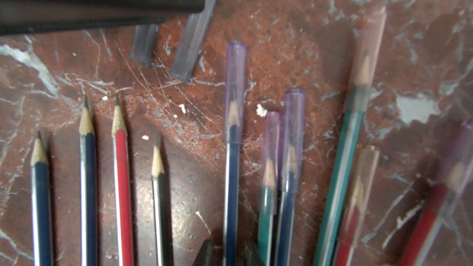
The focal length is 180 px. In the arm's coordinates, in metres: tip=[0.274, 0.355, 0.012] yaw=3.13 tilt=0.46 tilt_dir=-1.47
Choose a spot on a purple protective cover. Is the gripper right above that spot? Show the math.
Purple protective cover: pixel (236, 78)
Where the gripper would land: (228, 247)
Offset right in the image ≈ 0.003 m
Offset up in the image ≈ 0.083 m
Image right, in the arm's axes = (cos(yaw), sin(yaw)) = (cos(3.13), sin(3.13)) = (-1.000, 0.012)
Image up, in the arm's axes = (-sin(yaw), cos(yaw)) = (-0.012, -1.000)
Move = offset right × image right + offset up × image up = 0.003 × (-1.000, 0.012) + 0.083 × (-0.012, -1.000) = (-0.004, -0.083) m
New position = tip + move = (0.274, 0.355) + (-0.004, -0.083) = (0.270, 0.272) m
Length of the move = √((-0.004)² + (-0.083)²) = 0.083 m
Lined up (within 0.02 m)? 0.083 ≥ 0.02, so no
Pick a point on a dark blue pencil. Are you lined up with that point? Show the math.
Dark blue pencil: pixel (231, 200)
Where the gripper would land: (228, 247)
Offset right in the image ≈ 0.002 m
Offset up in the image ≈ 0.025 m
Image right, in the arm's axes = (cos(yaw), sin(yaw)) = (cos(3.13), sin(3.13)) = (-1.000, 0.012)
Image up, in the arm's axes = (-sin(yaw), cos(yaw)) = (-0.012, -1.000)
Move = offset right × image right + offset up × image up = 0.002 × (-1.000, 0.012) + 0.025 × (-0.012, -1.000) = (-0.002, -0.025) m
New position = tip + move = (0.274, 0.355) + (-0.002, -0.025) = (0.272, 0.330) m
Length of the move = √((-0.002)² + (-0.025)²) = 0.025 m
Lined up (within 0.02 m)? 0.025 ≥ 0.02, so no
